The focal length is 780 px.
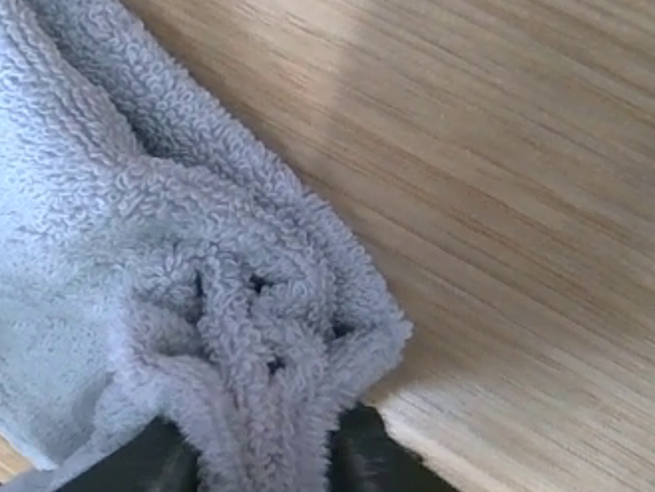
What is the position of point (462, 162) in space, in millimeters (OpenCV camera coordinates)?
(19, -12, 115)

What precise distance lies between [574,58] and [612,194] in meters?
0.019

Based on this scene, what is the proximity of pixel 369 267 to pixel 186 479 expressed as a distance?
0.159 feet

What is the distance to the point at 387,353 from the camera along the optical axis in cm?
12.9

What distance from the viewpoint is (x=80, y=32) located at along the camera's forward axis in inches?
4.94

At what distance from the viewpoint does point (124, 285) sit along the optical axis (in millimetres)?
128

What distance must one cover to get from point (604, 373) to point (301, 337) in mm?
48

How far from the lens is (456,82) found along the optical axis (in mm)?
110

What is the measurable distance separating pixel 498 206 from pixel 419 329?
2.9 cm

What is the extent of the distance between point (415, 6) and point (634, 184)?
0.037 metres

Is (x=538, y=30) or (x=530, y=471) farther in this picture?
(x=530, y=471)

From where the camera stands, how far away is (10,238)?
0.131 meters

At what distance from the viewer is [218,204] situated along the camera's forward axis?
4.77 inches

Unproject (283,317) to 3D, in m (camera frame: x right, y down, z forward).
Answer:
(-0.007, 0.011, 0.124)

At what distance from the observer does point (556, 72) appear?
103 mm

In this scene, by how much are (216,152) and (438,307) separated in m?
0.045

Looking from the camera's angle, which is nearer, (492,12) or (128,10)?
(492,12)

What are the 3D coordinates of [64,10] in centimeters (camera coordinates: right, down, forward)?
(-4.2, -3.8, 12.5)

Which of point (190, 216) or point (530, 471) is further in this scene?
point (530, 471)

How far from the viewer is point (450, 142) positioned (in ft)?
0.376

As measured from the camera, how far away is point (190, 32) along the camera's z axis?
0.124 meters
